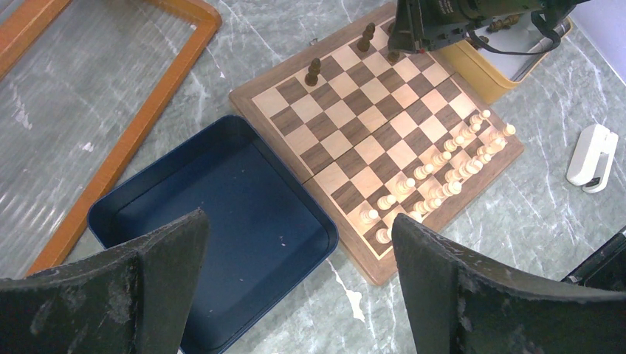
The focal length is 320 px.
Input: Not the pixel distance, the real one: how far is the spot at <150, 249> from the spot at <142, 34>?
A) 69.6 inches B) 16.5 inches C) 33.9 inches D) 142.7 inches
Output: B
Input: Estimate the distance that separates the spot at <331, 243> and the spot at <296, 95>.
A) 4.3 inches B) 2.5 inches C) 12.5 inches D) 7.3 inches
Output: D
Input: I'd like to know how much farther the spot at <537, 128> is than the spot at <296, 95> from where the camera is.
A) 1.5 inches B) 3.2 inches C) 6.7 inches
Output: B
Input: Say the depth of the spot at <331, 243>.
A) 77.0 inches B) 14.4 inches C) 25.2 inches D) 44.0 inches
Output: B
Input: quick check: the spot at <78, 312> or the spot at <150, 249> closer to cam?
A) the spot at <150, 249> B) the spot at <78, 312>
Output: B
